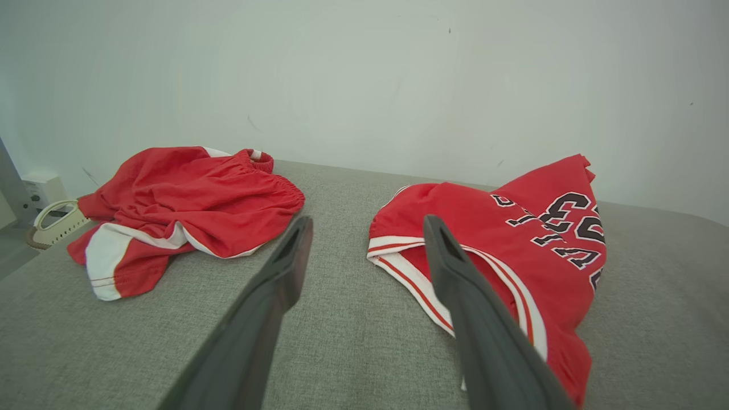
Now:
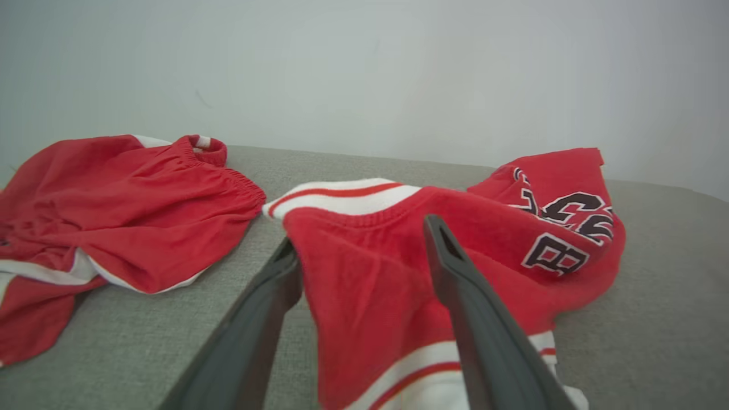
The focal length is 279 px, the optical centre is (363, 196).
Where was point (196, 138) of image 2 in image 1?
[251, 151]
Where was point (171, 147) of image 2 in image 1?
[234, 157]
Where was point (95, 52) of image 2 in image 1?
[167, 78]
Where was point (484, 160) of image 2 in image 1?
[498, 182]
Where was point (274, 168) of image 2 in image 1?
[310, 178]
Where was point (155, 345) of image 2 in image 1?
[226, 293]
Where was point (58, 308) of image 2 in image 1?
[157, 264]
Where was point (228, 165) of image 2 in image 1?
[275, 173]
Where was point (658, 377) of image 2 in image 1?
[619, 356]
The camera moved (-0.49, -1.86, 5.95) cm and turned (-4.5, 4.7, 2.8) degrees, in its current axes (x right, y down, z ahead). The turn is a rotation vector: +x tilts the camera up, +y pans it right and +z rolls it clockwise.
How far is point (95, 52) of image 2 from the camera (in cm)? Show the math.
Match in image 1: (167, 78)
Lens distortion: too large to triangulate
Estimated depth ≈ 44.3 cm
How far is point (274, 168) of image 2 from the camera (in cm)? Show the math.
Match in image 1: (310, 178)
Lens distortion: small
Without the rotation = (310, 178) rotated by (4.5, -4.7, -2.8) degrees = (284, 159)
Disparity in x = 284 - 274 = 10 px
Pixels from centre = 284 - 363 = -79 px
Depth = (focal length · move right - pixels from centre · move ahead) / disparity = (279 · (-0.49) - (-79) · 5.95) / 10 = (-136.71 - (-470.05)) / 10 = 333.34 / 10 = 33.3 cm
